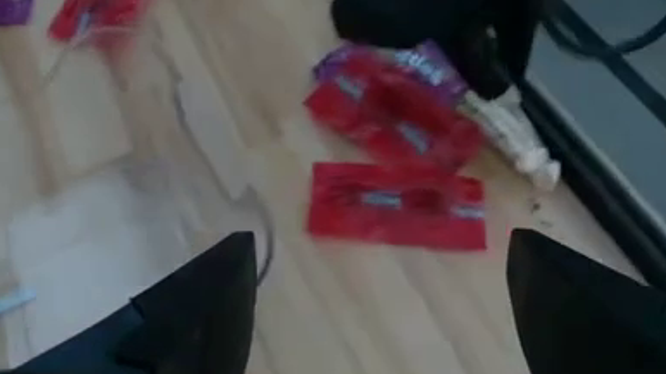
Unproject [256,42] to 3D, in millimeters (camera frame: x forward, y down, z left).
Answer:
(429, -112, 59)

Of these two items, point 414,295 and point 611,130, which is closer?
point 414,295

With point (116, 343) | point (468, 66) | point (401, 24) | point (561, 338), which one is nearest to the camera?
point (116, 343)

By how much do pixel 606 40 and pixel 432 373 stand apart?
1.699 m

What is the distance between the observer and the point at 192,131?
0.382 meters

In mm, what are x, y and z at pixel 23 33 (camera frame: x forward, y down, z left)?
(417, -118, 238)

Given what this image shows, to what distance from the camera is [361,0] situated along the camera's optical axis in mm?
293

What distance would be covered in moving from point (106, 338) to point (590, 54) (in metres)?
1.847

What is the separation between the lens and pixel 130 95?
394mm

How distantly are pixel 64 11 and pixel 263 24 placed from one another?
15.7cm

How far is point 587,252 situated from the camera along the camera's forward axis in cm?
35.9

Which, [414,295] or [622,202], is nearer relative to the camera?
[414,295]

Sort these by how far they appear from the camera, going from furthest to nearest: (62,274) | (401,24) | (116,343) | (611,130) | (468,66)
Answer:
(611,130)
(468,66)
(62,274)
(401,24)
(116,343)

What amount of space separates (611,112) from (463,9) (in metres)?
1.427

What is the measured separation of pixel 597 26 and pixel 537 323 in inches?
75.20

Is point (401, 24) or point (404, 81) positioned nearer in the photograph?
point (401, 24)

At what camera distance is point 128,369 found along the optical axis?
0.059 metres

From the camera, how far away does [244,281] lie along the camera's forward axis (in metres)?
0.093

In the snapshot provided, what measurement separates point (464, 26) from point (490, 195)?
0.387 feet

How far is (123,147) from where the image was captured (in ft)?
1.220

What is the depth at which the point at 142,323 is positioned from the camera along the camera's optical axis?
0.070 metres

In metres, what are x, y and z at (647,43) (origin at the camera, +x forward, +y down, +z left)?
(1.715, -0.436, -0.956)

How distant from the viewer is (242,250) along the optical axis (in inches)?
3.78
